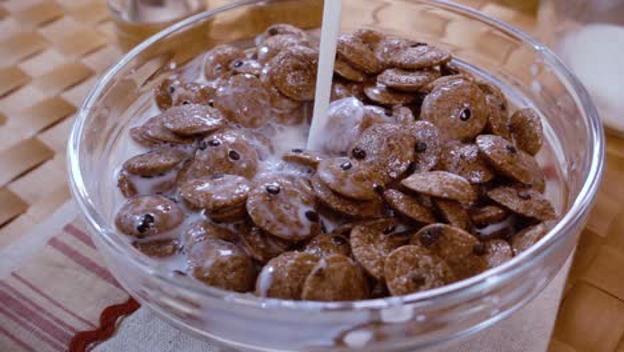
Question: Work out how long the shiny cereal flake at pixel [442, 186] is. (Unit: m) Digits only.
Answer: 0.020

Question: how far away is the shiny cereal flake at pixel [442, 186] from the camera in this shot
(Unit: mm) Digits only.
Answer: 277

